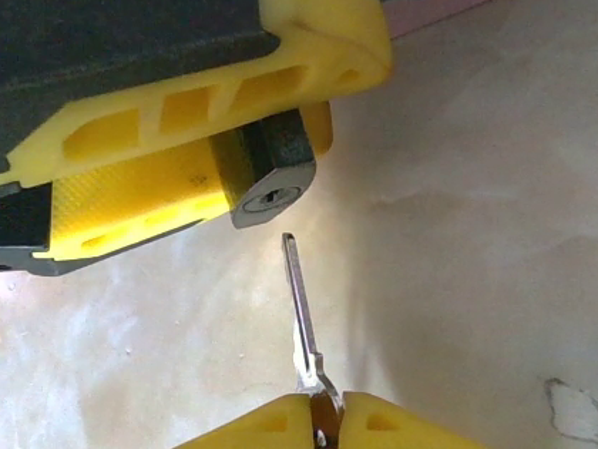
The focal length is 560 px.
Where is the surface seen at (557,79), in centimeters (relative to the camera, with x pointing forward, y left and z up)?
(10.0, -4.7, 2.6)

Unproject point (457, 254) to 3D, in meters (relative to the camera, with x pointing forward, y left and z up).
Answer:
(0.102, -0.029, -0.005)

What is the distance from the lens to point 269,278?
0.441ft

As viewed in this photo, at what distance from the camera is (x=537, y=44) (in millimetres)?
105

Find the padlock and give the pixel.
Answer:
[276,167]

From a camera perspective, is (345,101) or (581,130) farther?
(345,101)

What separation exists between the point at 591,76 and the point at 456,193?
1.22 inches

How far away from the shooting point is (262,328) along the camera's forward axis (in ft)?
0.43

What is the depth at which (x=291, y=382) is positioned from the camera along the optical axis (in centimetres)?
12.0

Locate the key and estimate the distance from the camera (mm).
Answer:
[302,302], 116 mm

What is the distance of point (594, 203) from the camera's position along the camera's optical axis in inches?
3.48

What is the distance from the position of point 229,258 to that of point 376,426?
0.08m

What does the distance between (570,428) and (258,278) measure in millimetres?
77

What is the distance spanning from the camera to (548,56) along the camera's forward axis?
0.336ft

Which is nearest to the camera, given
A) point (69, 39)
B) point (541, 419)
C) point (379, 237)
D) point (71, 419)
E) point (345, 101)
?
point (69, 39)

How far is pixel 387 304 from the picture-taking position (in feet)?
0.36

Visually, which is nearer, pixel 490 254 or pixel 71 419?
pixel 490 254

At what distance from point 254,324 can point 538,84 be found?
0.263 feet

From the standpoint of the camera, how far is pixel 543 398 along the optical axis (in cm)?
8.4
